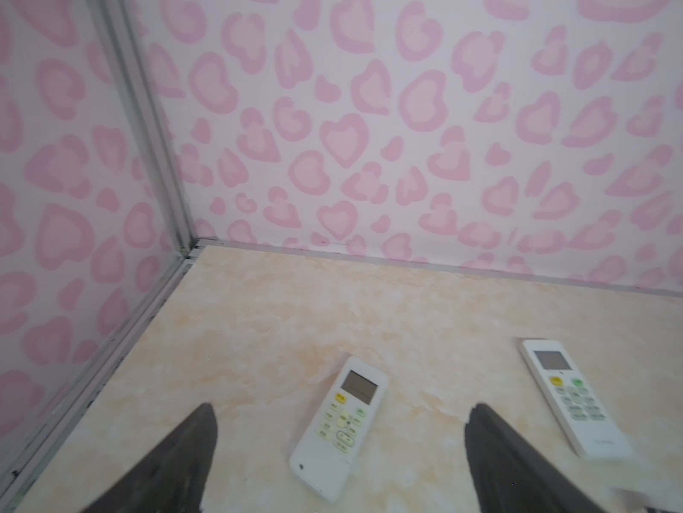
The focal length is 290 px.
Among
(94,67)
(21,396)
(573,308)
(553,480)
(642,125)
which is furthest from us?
(573,308)

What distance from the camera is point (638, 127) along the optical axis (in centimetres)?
39.1

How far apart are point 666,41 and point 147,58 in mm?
659

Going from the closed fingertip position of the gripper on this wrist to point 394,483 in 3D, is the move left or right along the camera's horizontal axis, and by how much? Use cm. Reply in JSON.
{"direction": "right", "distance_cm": 5.2}

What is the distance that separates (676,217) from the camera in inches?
17.87

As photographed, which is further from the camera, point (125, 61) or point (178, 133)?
point (178, 133)

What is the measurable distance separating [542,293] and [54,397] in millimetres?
712

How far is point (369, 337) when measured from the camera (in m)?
0.40

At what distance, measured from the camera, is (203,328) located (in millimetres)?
394

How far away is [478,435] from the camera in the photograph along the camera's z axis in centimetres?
8.6

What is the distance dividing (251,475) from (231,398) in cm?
7.9

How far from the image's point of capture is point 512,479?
7.0 cm

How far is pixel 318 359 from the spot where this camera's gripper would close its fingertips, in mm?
285

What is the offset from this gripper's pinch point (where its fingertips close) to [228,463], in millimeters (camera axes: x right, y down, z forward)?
(-110, 139, 187)

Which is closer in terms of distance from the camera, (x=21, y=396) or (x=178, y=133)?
(x=21, y=396)

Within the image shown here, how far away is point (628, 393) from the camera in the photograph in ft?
1.17

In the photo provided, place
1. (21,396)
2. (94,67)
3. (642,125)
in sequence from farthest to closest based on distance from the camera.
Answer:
(642,125) > (94,67) > (21,396)

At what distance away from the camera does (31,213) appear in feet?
1.02

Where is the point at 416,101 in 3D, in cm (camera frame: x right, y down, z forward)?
(10.5, -20.2, 40.1)

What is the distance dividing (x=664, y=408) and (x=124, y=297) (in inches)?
29.24

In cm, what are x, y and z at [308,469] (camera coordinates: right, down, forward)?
(-3.1, 18.5, 26.7)

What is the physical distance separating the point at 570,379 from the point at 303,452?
0.32 meters

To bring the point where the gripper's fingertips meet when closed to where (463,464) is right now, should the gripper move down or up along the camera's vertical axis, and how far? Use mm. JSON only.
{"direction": "down", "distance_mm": 146}

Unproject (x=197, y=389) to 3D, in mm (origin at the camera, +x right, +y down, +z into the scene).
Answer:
(-166, 143, 332)

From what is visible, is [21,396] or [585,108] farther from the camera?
[585,108]

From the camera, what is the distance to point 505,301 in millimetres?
463

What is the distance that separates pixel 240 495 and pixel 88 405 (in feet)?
0.73
